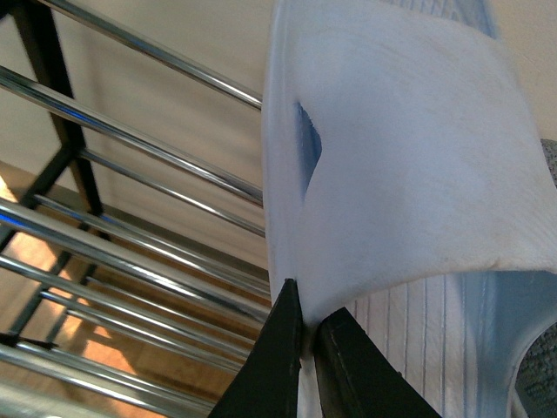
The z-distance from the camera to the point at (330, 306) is 78 millimetres.
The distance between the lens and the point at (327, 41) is 106 millimetres.
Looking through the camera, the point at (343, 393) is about 66 millimetres away.
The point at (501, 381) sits 133 millimetres from the camera.
